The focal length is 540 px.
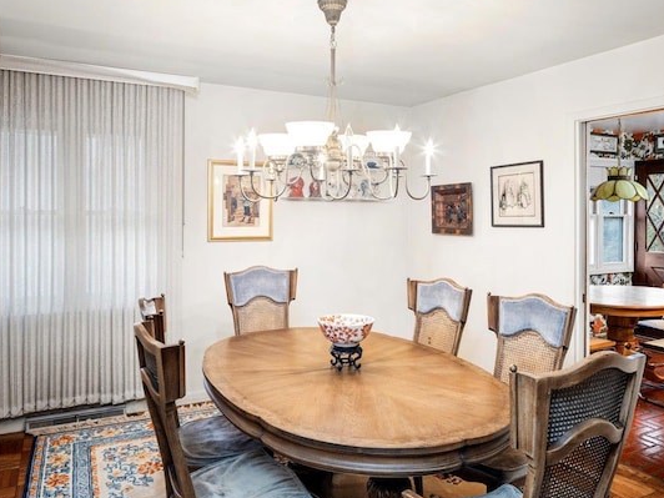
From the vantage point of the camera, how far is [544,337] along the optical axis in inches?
97.5

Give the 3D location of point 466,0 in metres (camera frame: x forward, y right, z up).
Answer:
(2.56, 0.63, 1.17)

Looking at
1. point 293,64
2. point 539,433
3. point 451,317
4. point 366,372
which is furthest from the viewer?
point 293,64

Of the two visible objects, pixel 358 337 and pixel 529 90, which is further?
pixel 529 90

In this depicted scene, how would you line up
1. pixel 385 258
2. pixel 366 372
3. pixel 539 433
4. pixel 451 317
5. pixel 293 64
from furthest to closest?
pixel 385 258 → pixel 293 64 → pixel 451 317 → pixel 366 372 → pixel 539 433

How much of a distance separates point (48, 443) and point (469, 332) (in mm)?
3106

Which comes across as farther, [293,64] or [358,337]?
[293,64]

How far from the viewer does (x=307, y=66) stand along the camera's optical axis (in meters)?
3.75

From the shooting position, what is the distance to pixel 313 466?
1705 mm

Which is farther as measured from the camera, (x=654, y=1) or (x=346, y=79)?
(x=346, y=79)

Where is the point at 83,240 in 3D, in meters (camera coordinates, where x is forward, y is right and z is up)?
(3.85, -1.73, 0.06)

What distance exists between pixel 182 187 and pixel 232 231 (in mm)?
508

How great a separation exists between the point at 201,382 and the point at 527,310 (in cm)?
273

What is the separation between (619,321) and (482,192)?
173cm

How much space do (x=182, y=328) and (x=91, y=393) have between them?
0.76 meters

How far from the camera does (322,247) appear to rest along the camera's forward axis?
4773mm

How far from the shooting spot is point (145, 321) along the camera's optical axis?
2.35 meters

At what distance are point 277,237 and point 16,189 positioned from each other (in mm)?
1871

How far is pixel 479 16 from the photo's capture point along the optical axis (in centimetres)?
276

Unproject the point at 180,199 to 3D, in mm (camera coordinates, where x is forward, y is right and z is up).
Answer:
(4156, -1140, 376)

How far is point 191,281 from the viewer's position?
4255 mm

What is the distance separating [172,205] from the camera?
4.13 m

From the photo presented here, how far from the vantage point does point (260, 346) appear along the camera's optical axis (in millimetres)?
2938
